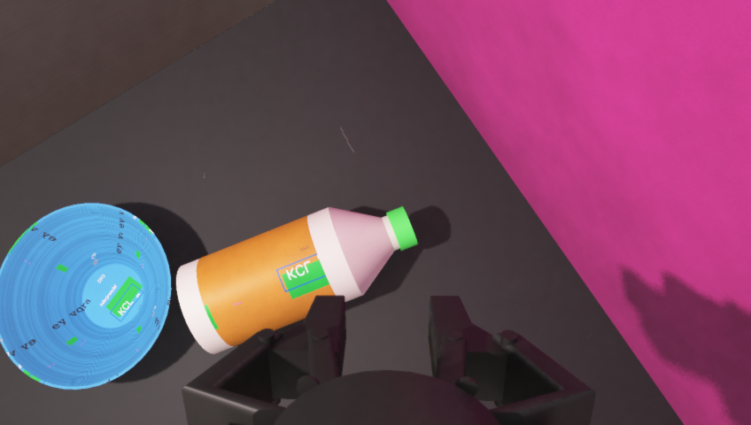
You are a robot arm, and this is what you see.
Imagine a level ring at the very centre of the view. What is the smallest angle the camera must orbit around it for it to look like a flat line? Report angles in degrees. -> 78°
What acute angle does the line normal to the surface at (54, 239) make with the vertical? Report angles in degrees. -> 48°
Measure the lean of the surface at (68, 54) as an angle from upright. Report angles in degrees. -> 0°
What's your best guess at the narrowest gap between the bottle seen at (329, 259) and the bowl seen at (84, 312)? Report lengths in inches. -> 0.4in
